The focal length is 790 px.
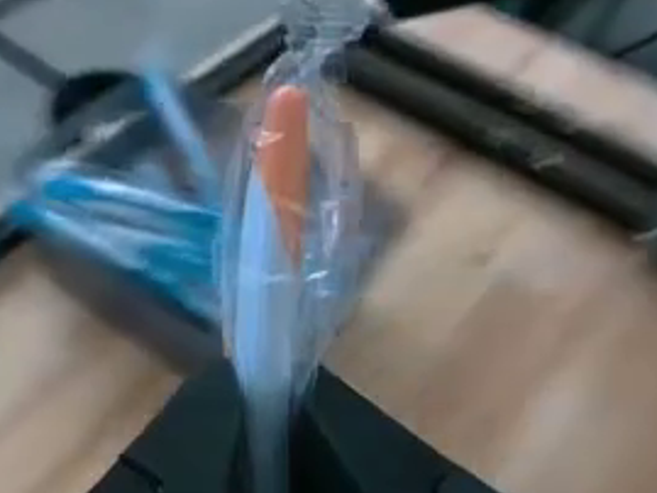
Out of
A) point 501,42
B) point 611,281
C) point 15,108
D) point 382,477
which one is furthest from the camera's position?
point 15,108

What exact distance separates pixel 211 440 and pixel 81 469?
1.166 ft

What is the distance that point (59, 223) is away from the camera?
1.374 ft

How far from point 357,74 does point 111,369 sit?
0.334 metres

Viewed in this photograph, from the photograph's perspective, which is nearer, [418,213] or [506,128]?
[418,213]

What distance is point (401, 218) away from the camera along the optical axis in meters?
0.459

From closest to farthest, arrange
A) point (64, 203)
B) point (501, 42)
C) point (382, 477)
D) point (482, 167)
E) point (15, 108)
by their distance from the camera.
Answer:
point (382, 477) → point (64, 203) → point (482, 167) → point (501, 42) → point (15, 108)

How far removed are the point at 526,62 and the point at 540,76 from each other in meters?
0.021

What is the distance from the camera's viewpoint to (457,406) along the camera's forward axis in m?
0.473

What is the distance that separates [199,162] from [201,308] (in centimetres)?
9.9

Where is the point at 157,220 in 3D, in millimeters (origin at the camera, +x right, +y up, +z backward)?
(-97, 14, -439)

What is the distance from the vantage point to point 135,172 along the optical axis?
20.32 inches

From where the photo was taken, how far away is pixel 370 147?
0.615m

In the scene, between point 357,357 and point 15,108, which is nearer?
point 357,357

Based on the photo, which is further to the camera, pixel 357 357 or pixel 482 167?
pixel 482 167

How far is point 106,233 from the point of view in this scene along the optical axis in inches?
16.94

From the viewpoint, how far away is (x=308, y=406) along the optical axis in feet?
0.297

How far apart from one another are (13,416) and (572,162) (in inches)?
17.22

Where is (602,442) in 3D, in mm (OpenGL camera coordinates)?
(151, -112, -475)

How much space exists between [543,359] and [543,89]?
275 mm

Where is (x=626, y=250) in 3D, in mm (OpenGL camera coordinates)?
(200, -3, -586)

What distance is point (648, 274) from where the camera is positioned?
1.884 feet

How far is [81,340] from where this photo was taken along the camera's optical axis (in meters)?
0.453
